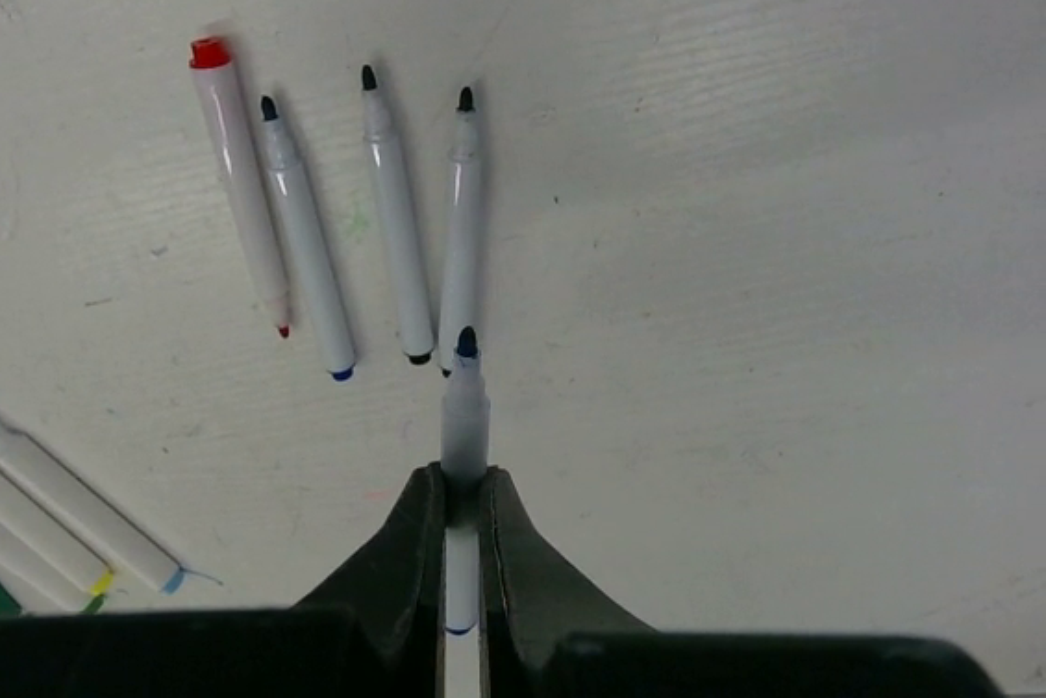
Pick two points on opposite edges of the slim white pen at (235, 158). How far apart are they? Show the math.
Actual size ≈ 8.6 cm
Edge pixels: (206, 39), (279, 334)
Size in pixels = √((279 − 206)² + (334 − 39)²) = 304 px
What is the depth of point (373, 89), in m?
0.17
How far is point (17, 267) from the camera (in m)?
0.22
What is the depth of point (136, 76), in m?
0.18
